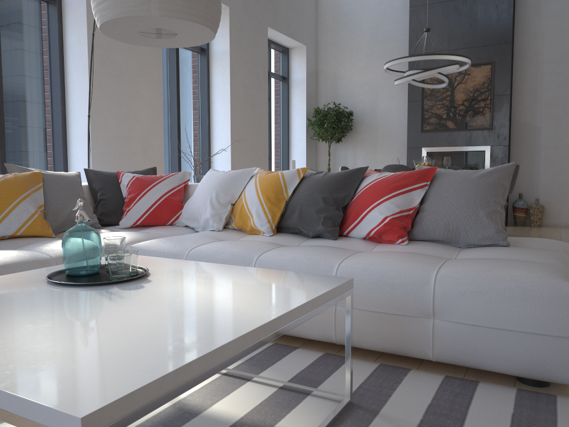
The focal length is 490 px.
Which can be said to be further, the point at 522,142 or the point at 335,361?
the point at 522,142

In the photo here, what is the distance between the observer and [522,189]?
7477 mm

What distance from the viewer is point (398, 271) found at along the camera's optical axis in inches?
78.5

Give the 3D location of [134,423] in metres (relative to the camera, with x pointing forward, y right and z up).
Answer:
(1.55, -0.47, -0.66)

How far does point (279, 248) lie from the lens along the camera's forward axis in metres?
2.47

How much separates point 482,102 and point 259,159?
343cm

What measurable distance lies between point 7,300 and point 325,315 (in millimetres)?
1232

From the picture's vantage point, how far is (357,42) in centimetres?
856

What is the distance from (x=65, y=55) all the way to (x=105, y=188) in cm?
201

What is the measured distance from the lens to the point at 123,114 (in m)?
5.02

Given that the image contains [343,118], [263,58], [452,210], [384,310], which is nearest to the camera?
[384,310]

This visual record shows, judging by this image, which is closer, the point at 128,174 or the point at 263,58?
the point at 128,174

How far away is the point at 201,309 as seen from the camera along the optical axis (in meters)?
1.28

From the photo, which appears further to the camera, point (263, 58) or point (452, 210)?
point (263, 58)

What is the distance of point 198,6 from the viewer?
85.1 inches

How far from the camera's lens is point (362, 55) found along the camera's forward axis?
853 centimetres

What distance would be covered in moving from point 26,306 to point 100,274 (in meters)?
0.40

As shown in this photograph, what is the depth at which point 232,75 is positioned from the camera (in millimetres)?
6661

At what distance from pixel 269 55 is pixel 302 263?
658 cm

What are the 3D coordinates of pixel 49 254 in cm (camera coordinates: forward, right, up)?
(236, -113, -20)

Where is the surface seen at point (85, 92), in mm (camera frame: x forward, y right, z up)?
(4665, -1881, 1150)

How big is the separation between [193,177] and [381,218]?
2034 mm

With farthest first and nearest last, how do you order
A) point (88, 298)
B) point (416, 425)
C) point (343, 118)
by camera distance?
point (343, 118) → point (416, 425) → point (88, 298)
